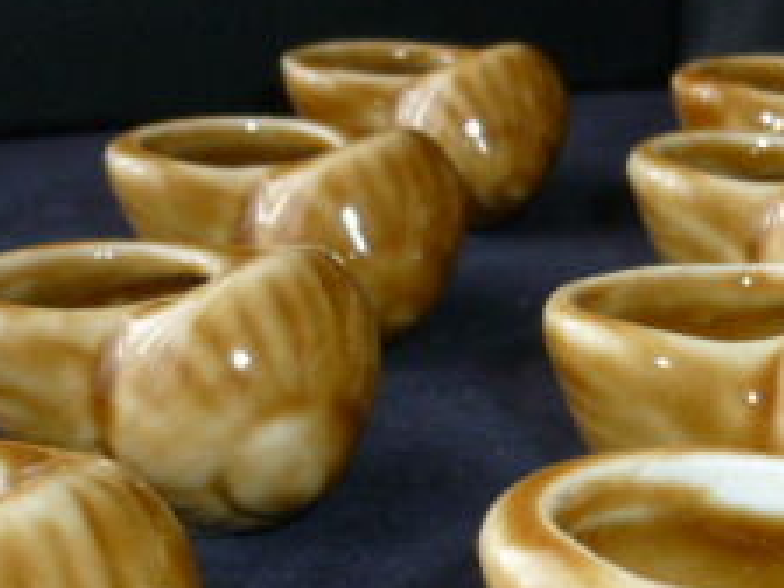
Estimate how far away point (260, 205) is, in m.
0.26
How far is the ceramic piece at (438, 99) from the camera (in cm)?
34.9
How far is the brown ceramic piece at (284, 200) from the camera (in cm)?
28.3
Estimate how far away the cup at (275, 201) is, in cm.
28.3
